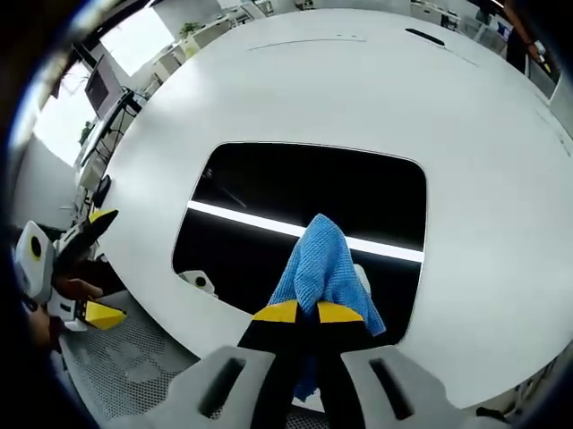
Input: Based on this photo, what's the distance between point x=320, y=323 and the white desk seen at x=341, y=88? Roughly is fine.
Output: 251 mm
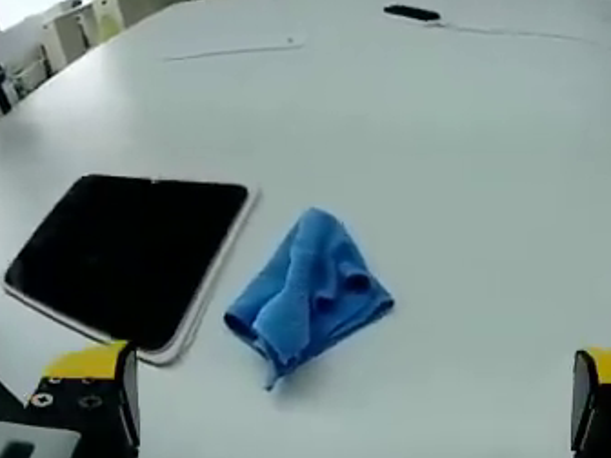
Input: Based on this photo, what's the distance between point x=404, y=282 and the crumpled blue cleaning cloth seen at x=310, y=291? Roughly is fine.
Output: 60 mm
